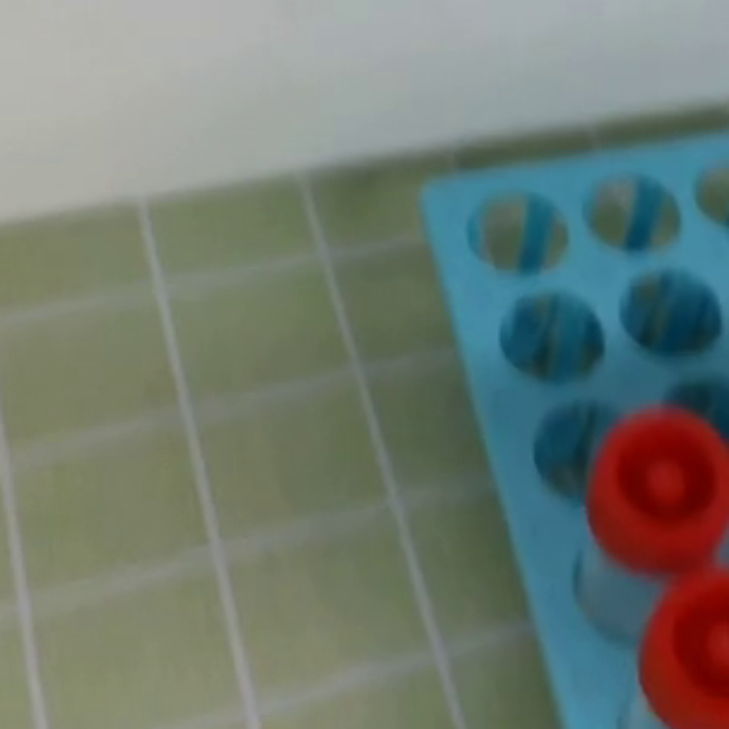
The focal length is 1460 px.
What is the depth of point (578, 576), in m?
0.326
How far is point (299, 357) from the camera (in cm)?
42.5
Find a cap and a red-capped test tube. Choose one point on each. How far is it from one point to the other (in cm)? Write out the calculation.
Cap: at (715, 653), depth ≈ 27.4 cm
Red-capped test tube: at (662, 479), depth ≈ 29.3 cm
Offset in the image plane ≈ 2.9 cm
Depth offset = 29.3 − 27.4 = 1.9 cm
Distance = √(offset in the image plane² + depth offset²) = √(2.9² + 1.9²) = 3.5 cm
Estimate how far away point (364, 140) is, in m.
0.455
